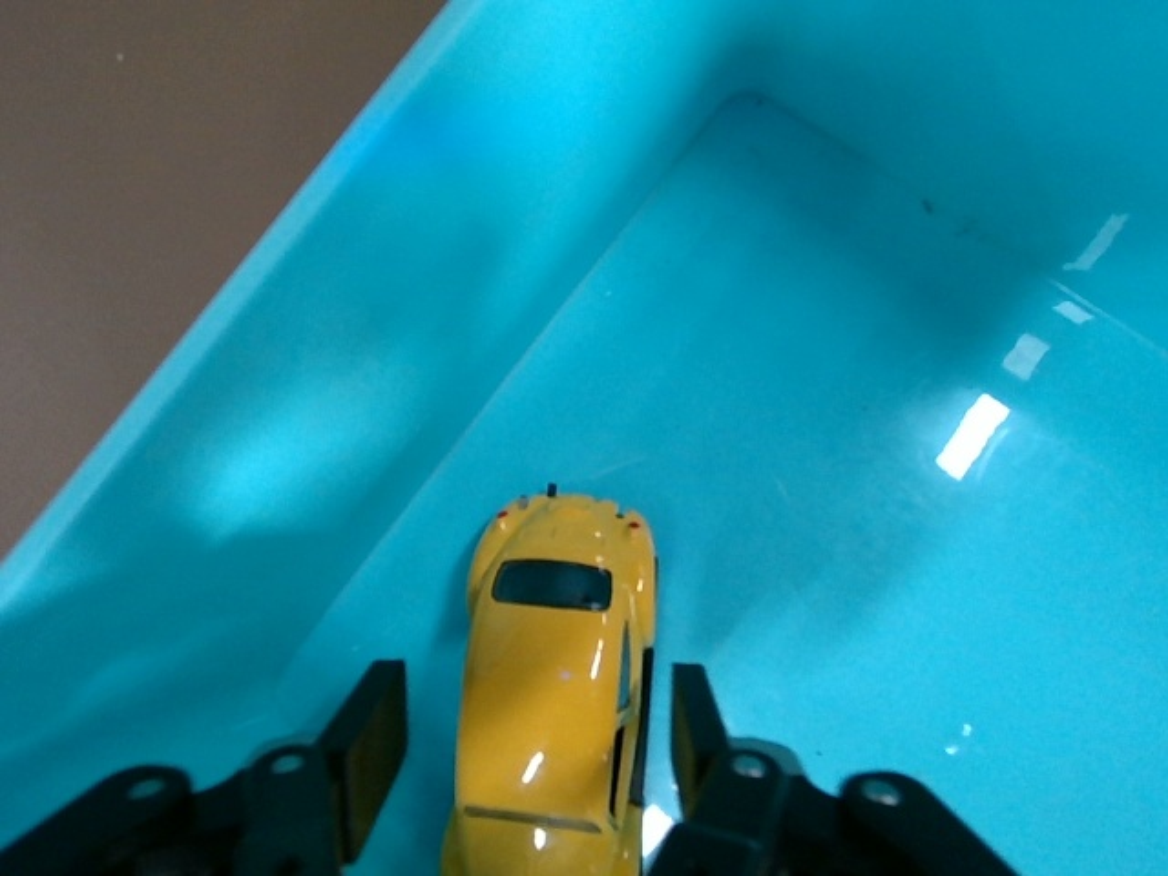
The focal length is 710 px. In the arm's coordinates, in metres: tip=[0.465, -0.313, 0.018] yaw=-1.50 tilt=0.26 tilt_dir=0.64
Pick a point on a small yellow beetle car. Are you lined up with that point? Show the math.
Small yellow beetle car: pixel (552, 694)
Spot straight below the gripper: (541, 697)
Error right in the picture ≈ 0.005 m
Error up in the picture ≈ 0.005 m
Picture right, in the arm's axes = (cos(yaw), sin(yaw)) = (cos(-1.50), sin(-1.50)) = (0.071, -0.997)
Picture up, in the arm's axes = (-sin(yaw), cos(yaw)) = (0.997, 0.071)
Move = error right · picture right + error up · picture up = 0.005 · (0.071, -0.997) + 0.005 · (0.997, 0.071) = (0.005, -0.005) m
Goal = tip + move = (0.465, -0.313) + (0.005, -0.005) = (0.470, -0.318) m
Length of the move = √(0.005² + (-0.005)²) = 0.007 m
Lined up (within 0.02 m)? 0.007 < 0.02, so yes
